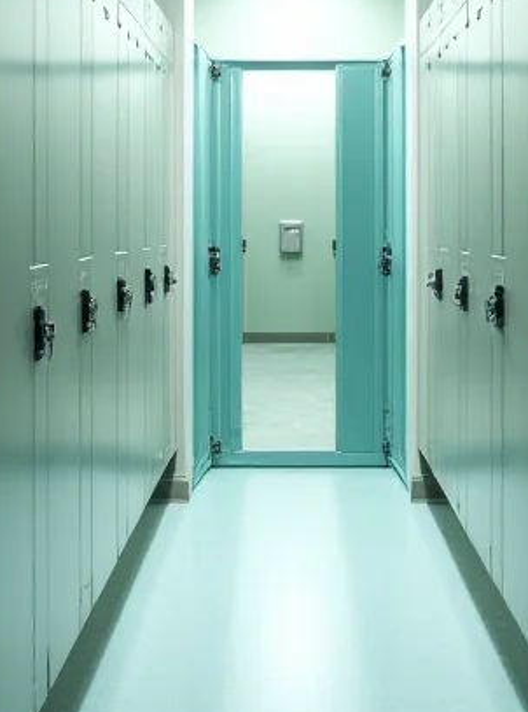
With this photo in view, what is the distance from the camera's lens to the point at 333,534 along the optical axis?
17.0 feet

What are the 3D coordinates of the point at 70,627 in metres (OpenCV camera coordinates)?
(-0.56, 0.78, 3.14)

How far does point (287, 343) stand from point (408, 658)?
8.67 m

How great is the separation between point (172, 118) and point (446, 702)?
3450 millimetres

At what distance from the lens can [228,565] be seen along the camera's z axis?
186 inches

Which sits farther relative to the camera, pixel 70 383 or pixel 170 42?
pixel 170 42

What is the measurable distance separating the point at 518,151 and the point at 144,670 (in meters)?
2.09

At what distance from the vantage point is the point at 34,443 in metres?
2.67

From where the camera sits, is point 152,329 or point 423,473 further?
point 423,473

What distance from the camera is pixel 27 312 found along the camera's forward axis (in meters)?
2.58

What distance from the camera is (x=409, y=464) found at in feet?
19.2

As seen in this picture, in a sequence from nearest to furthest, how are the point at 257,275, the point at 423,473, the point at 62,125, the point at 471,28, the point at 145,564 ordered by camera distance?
the point at 62,125, the point at 471,28, the point at 145,564, the point at 423,473, the point at 257,275

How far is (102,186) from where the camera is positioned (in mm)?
3551

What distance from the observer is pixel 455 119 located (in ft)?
14.2

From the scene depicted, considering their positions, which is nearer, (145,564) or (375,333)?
(145,564)

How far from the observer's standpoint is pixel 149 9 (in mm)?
4678

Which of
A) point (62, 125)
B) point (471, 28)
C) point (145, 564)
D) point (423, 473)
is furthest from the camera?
point (423, 473)

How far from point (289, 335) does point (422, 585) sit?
7.90 m

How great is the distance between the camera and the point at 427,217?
5531 millimetres

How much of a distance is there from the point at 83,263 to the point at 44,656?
1142 millimetres

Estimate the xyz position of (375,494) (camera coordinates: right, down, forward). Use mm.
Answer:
(626, 769, 5961)

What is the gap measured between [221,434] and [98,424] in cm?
310

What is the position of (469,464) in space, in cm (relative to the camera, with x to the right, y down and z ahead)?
(80, 42, 411)
